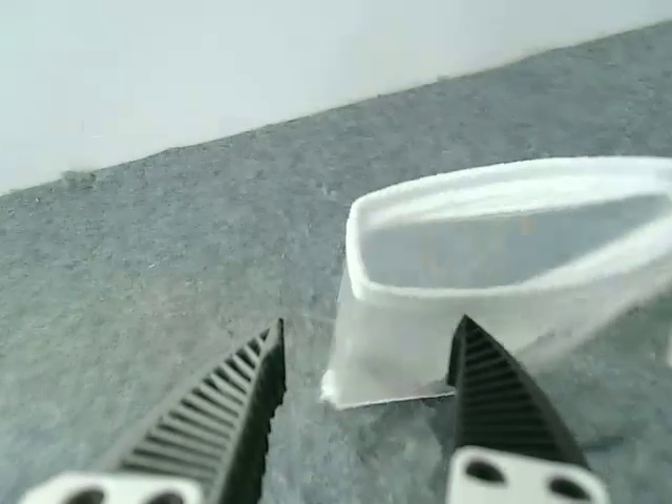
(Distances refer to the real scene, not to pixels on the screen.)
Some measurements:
distance between the spot at 362,191 and the spot at 103,439 ... 0.26 meters
distance between the spot at 89,147 and the spot at 377,185 ... 0.33 meters
distance between the spot at 647,109 and the spot at 392,58 ... 0.23 meters
the spot at 103,439-the spot at 647,109 closer to camera ... the spot at 103,439
